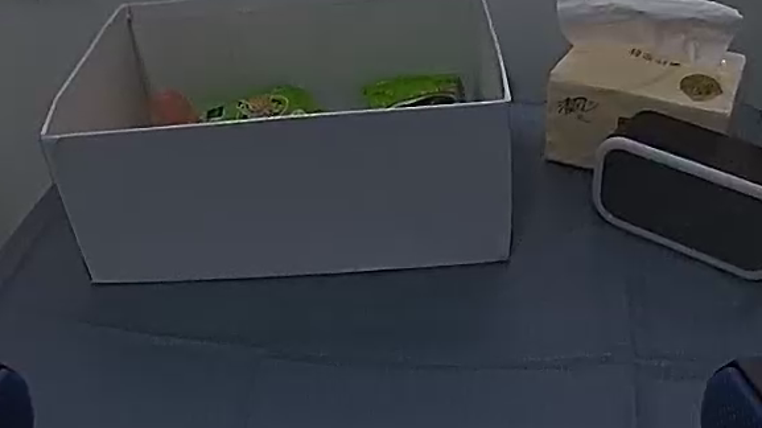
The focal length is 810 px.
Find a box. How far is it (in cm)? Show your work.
Pixel: (341, 189)
Endpoints: (44, 148), (508, 115)
Size in the image = sqrt((508 - 44)^2 + (148 - 115)^2) = 465 px
Physical size: about 28.1 cm
Depth = focal length * physical size / size in the image = 810 * 28.1 / 465 = 48.9 cm
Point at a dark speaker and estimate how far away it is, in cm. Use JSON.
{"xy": [707, 196], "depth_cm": 46.9}
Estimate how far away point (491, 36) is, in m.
0.533
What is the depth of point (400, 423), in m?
0.417
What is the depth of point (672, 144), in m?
0.490
